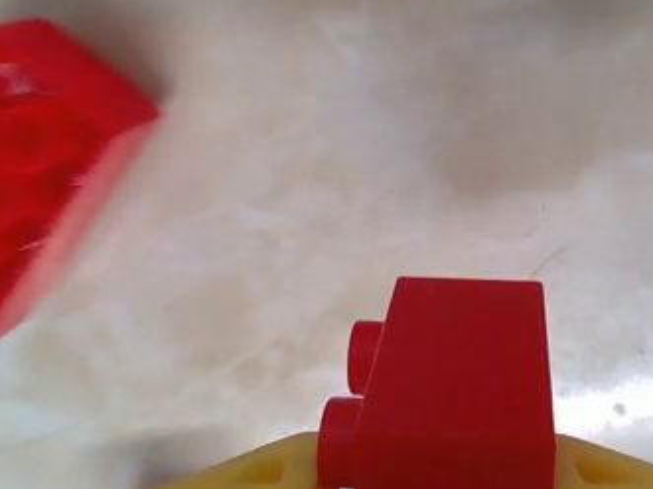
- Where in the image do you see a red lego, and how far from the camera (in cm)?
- (454, 428), 8 centimetres
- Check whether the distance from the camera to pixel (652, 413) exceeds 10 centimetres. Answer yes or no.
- Yes.
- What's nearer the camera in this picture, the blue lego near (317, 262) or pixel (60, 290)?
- Not found.
